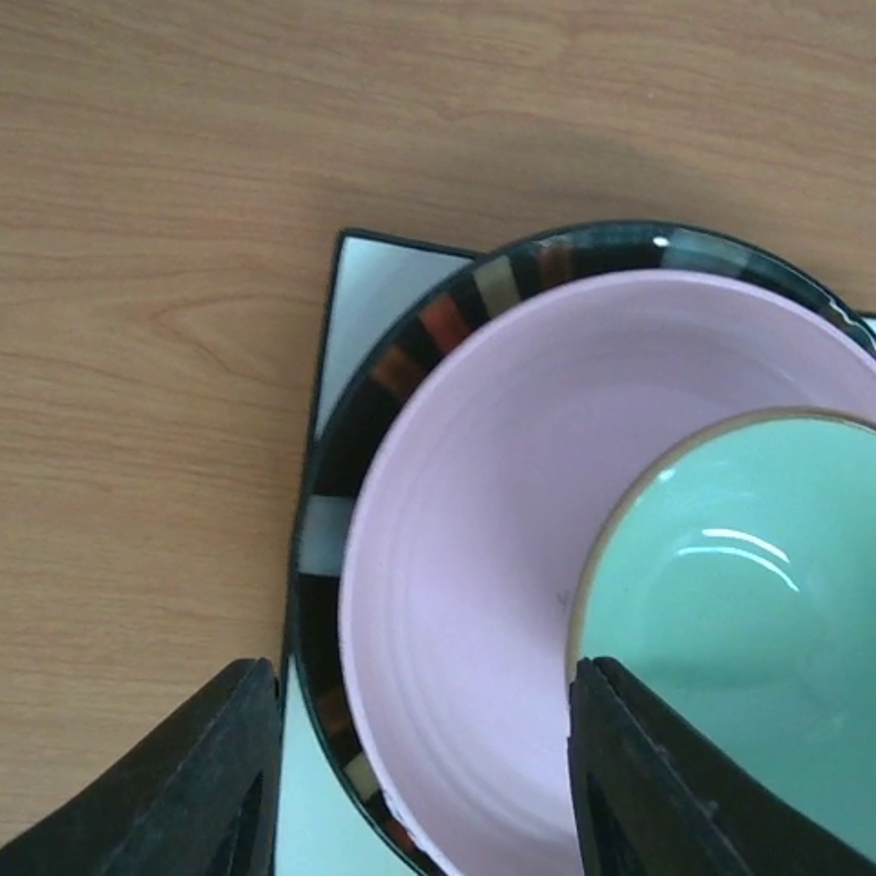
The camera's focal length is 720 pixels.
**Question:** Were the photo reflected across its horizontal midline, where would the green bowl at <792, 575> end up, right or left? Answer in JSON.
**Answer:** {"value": "right"}

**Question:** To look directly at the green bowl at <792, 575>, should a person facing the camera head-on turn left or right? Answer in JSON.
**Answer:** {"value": "left"}

